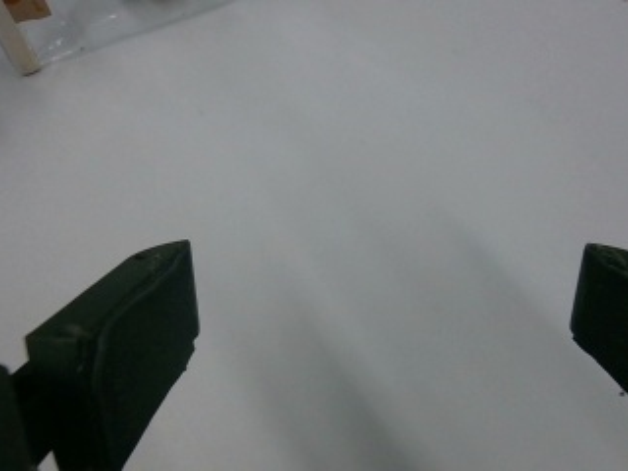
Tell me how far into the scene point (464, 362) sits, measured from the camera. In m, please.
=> Roughly 0.172 m.
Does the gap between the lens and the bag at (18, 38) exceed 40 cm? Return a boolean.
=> False
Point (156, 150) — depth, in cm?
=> Roughly 22.7 cm.
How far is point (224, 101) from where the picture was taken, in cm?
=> Roughly 24.3 cm.
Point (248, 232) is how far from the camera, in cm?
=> Roughly 20.3 cm.
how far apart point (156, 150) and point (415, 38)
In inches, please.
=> Roughly 6.8 in.
